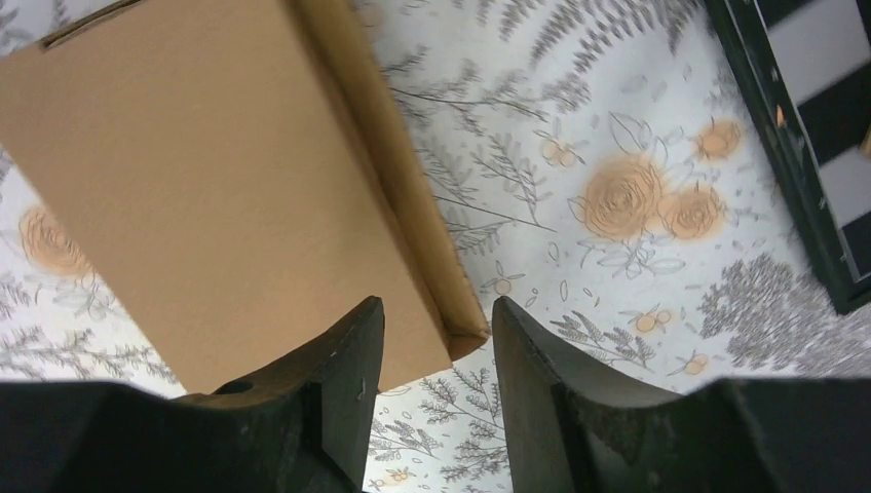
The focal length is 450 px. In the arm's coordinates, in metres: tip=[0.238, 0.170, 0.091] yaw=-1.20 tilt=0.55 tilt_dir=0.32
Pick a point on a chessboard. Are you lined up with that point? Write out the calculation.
Chessboard: at (796, 41)
Where the gripper would land: (434, 244)
Offset right in the image ≈ 0.157 m
Offset up in the image ≈ 0.089 m
Image right, in the arm's axes = (cos(yaw), sin(yaw)) = (cos(-1.20), sin(-1.20)) = (0.362, -0.932)
Image up, in the arm's axes = (-sin(yaw), cos(yaw)) = (0.932, 0.362)
Move = offset right · image right + offset up · image up = 0.157 · (0.362, -0.932) + 0.089 · (0.932, 0.362) = (0.140, -0.114) m
Target = tip + move = (0.238, 0.170) + (0.140, -0.114) = (0.378, 0.056) m
Distance to move = √(0.140² + (-0.114)²) = 0.181 m
Lined up (within 0.02 m)? 0.181 ≥ 0.02, so no
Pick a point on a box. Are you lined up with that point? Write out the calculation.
Box: at (243, 205)
Where the gripper would land: (434, 244)
Offset right in the image ≈ -0.082 m
Offset up in the image ≈ 0.023 m
Image right, in the arm's axes = (cos(yaw), sin(yaw)) = (cos(-1.20), sin(-1.20)) = (0.362, -0.932)
Image up, in the arm's axes = (-sin(yaw), cos(yaw)) = (0.932, 0.362)
Move = offset right · image right + offset up · image up = -0.082 · (0.362, -0.932) + 0.023 · (0.932, 0.362) = (-0.008, 0.085) m
Target = tip + move = (0.238, 0.170) + (-0.008, 0.085) = (0.230, 0.255) m
Distance to move = √((-0.008)² + 0.085²) = 0.085 m
Lined up (within 0.02 m)? 0.085 ≥ 0.02, so no
